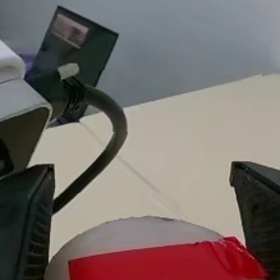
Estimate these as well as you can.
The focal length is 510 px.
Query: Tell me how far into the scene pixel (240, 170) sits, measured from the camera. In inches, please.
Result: 4.1 inches
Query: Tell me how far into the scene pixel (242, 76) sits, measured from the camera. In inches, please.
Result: 36.5 inches
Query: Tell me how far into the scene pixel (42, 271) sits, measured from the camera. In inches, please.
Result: 3.3 inches
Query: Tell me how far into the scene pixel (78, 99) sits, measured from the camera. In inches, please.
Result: 5.2 inches
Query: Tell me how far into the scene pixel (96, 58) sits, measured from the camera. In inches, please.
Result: 39.1 inches
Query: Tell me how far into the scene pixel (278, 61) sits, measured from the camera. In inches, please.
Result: 34.4 inches
